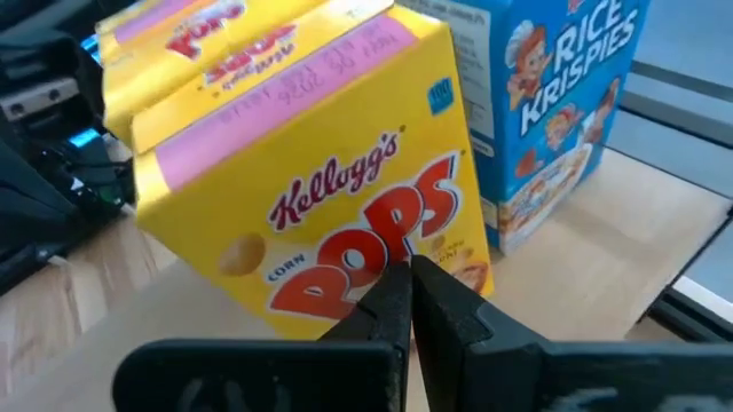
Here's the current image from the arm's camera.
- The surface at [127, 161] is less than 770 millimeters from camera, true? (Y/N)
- Y.
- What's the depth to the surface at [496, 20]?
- 8.8 centimeters.
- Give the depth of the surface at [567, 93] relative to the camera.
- 12.5 centimeters.
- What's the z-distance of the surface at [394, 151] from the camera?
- 8.6 centimeters.
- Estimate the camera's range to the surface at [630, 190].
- 17.4 centimeters.
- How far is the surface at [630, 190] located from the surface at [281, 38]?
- 17.0 centimeters.
